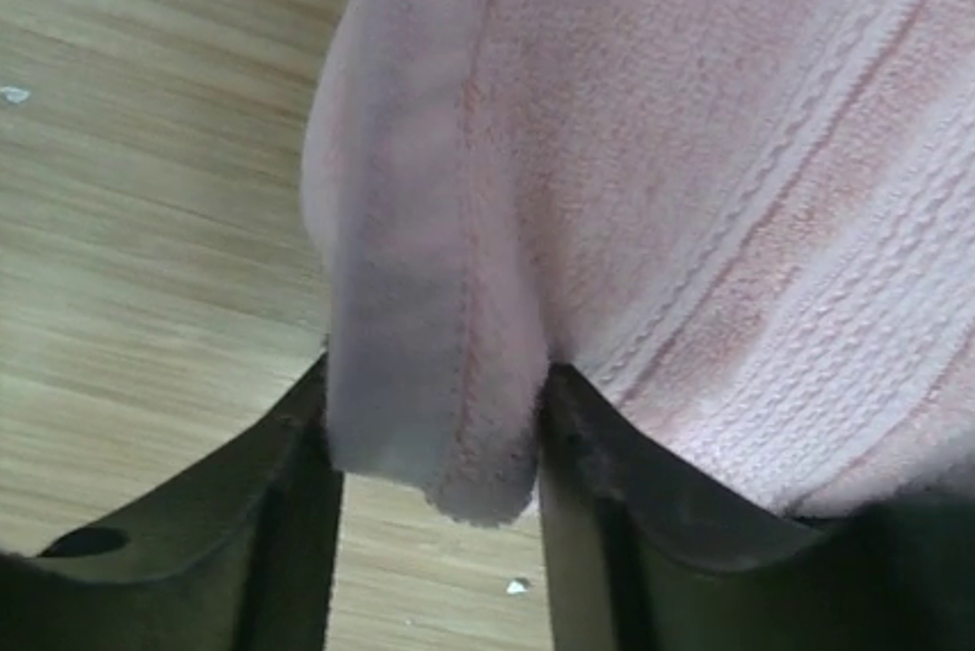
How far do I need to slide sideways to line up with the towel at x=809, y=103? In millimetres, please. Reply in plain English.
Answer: Laterally, the towel at x=809, y=103 lies away from the gripper tips by 47 millimetres right.
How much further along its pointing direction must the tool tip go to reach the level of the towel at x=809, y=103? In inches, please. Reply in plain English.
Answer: The gripper's remaining advance to be level with the towel at x=809, y=103 is 0.3 inches.
